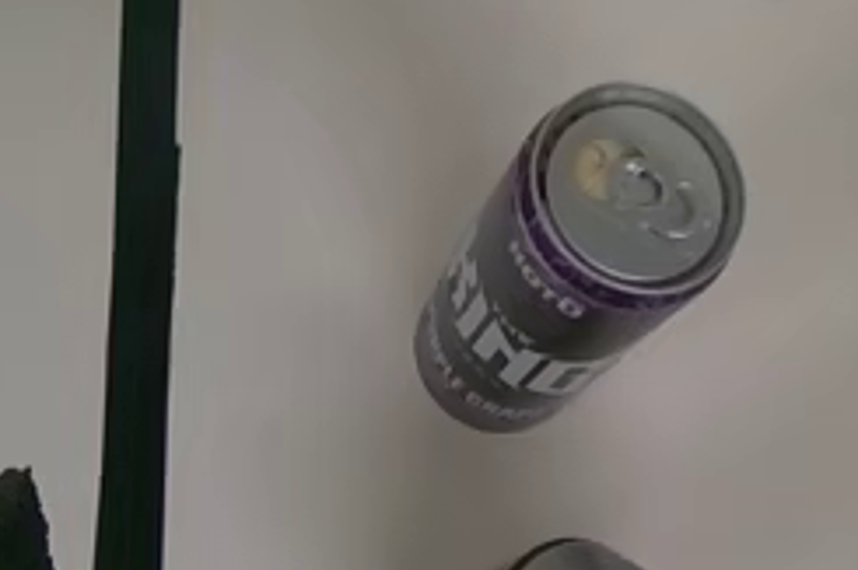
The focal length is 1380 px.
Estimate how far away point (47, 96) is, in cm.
44.1
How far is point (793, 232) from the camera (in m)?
0.515
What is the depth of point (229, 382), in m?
0.440
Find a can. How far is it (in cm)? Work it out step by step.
Pixel: (614, 211)
Edges: (488, 206), (662, 317)
Apparent size = sqrt((662 - 488)^2 + (317 - 206)^2) = 206 px
Real size: about 5.3 cm
Distance from the camera = focal length * real size / apparent size = 1380 * 5.3 / 206 = 35.5 cm
